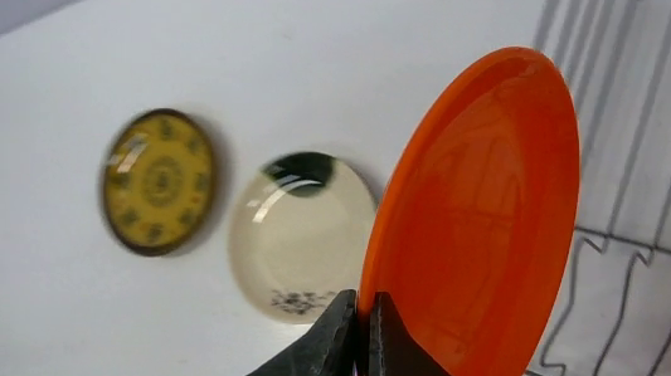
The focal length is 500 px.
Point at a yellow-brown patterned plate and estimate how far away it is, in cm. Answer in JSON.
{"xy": [159, 184], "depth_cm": 52.2}
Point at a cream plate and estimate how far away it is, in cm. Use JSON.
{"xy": [304, 215], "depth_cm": 46.0}
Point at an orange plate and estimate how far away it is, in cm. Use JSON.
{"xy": [475, 225], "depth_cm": 19.2}
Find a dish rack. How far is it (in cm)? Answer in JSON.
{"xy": [656, 30], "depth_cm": 37.0}
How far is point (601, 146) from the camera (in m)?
0.373
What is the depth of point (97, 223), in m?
0.559
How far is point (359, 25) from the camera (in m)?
0.468
